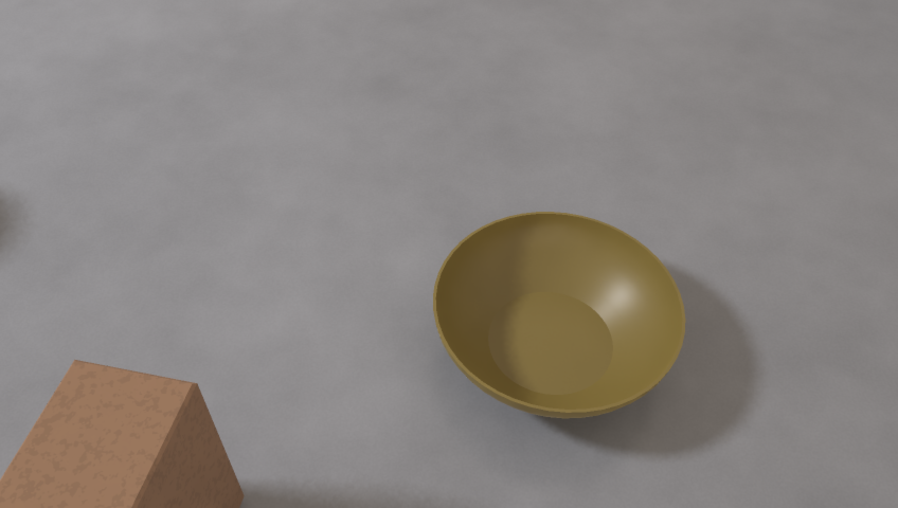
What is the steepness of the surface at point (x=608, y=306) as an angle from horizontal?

roughly 35 degrees

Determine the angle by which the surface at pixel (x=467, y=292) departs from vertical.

roughly 46 degrees

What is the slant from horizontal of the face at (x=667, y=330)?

roughly 58 degrees

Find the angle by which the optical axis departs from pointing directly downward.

roughly 41 degrees

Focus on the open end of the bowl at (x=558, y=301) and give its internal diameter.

roughly 82 mm

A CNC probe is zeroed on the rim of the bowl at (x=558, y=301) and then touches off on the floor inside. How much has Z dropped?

roughly 23 mm

